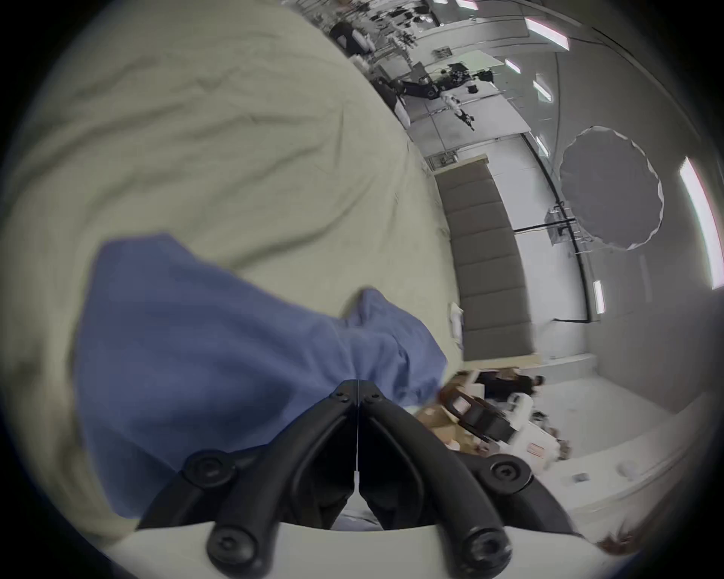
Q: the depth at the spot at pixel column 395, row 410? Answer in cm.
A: 7.6 centimetres.
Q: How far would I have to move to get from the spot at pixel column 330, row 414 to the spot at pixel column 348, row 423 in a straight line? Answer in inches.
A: 0.4 inches.
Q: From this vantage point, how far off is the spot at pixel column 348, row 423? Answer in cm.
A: 7.8 centimetres.
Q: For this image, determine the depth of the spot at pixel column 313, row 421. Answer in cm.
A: 6.8 centimetres.
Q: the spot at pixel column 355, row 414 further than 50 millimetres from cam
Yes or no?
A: Yes.
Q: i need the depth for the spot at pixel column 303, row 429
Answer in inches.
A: 2.5 inches.
